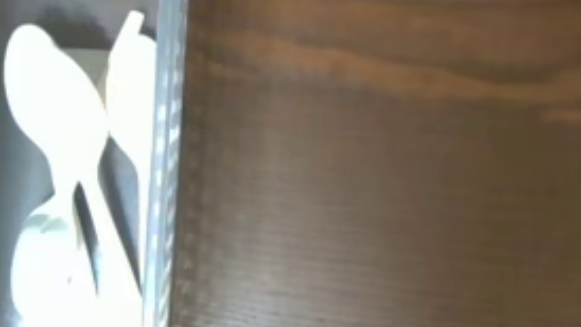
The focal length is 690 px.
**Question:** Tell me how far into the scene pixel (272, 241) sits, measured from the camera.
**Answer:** That's 36.5cm.

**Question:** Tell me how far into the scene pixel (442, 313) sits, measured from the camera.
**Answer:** Roughly 36.8cm from the viewpoint.

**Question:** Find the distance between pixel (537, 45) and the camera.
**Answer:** I'd say 34.9cm.

